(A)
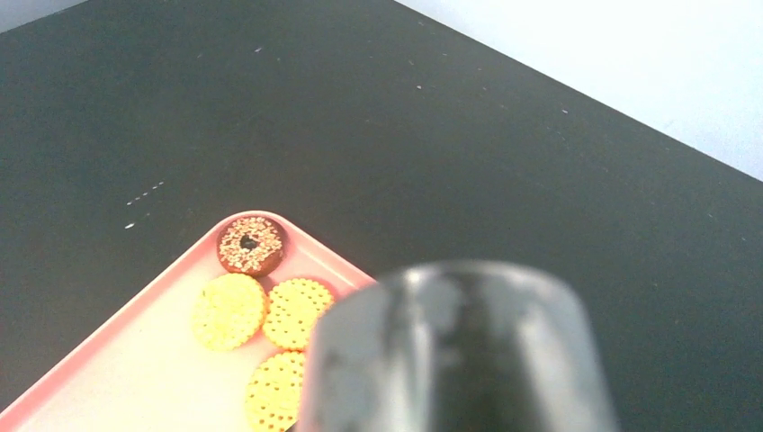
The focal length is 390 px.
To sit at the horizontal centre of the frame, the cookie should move right.
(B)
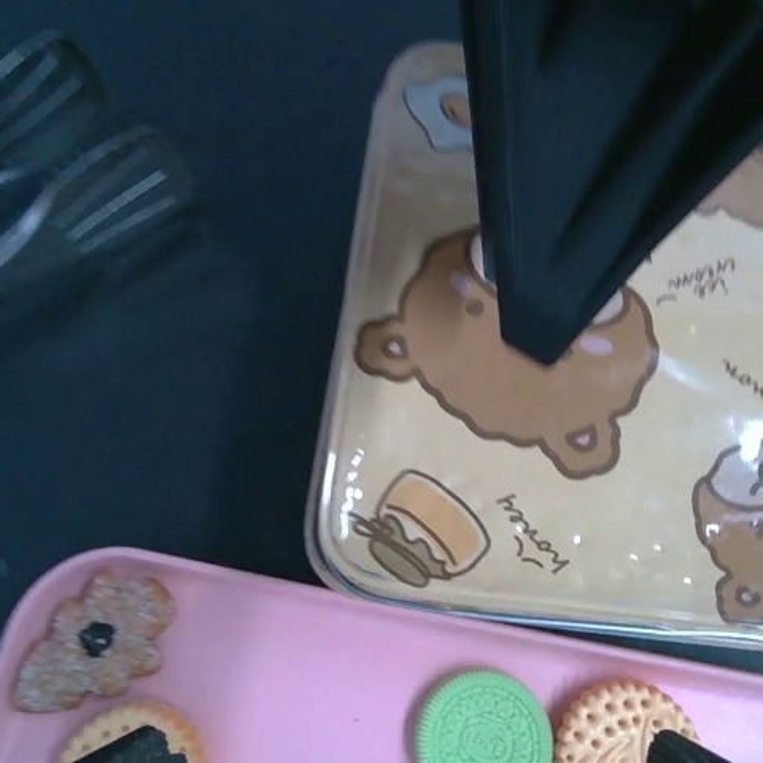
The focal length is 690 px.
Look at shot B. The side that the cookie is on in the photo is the left.
